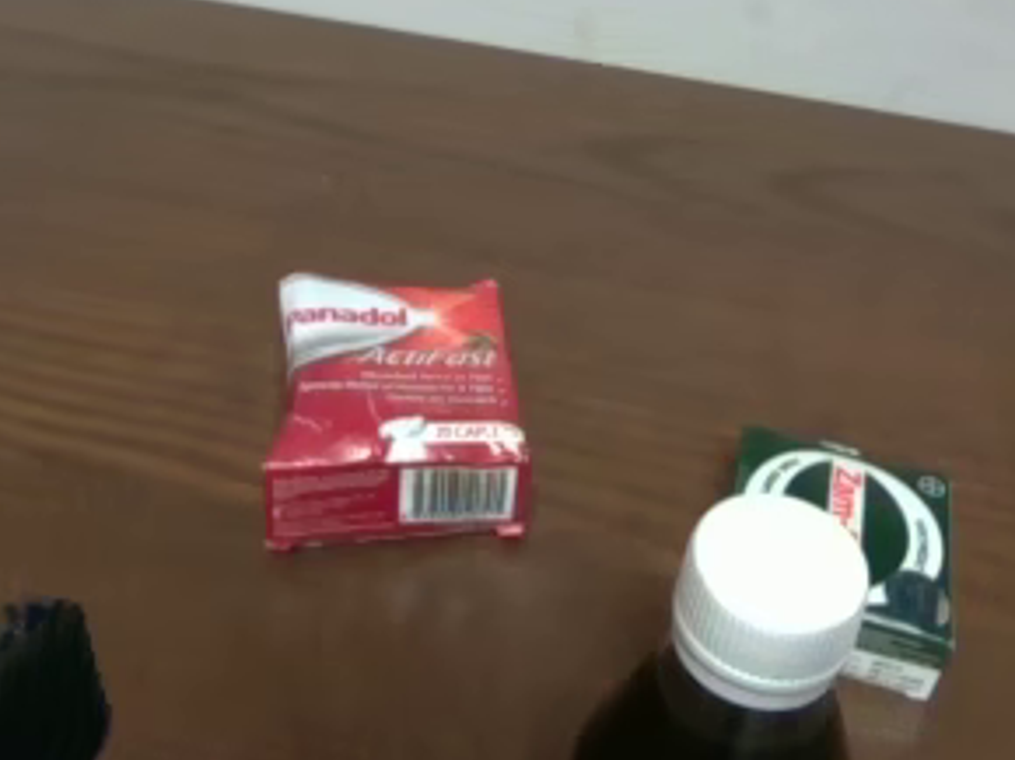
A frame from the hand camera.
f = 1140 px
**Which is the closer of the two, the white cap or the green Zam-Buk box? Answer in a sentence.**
It's the white cap.

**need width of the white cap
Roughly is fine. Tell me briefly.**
The white cap: about 1 inch.

